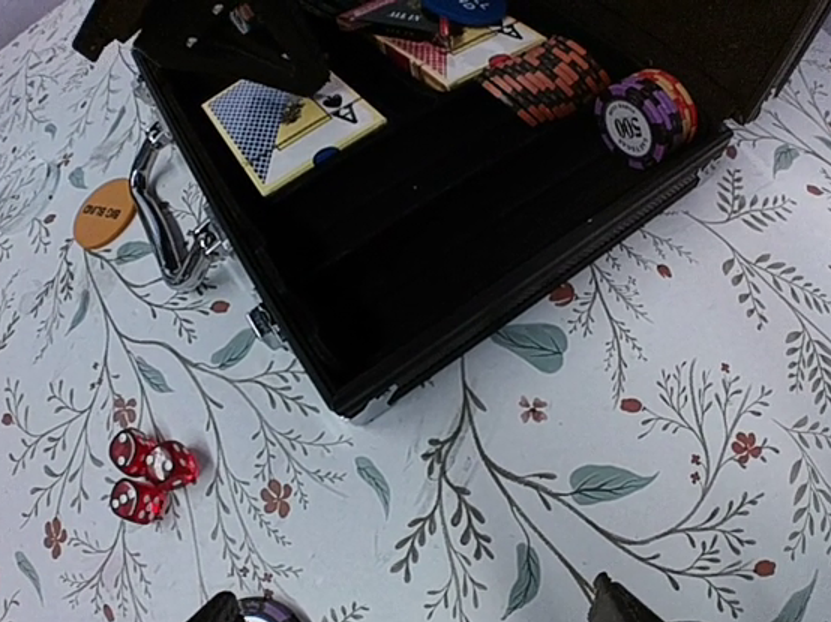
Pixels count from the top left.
Suppose a half-photo thumbnail must exclude the orange disc. Which half, right or left, should it show?
Right.
On which side should I place a label so it sits over the orange disc, right or left?
Left.
Viewing the camera frame correctly, on which side of the gripper is the red dice at pixel [131, 445], right or left?
Left.
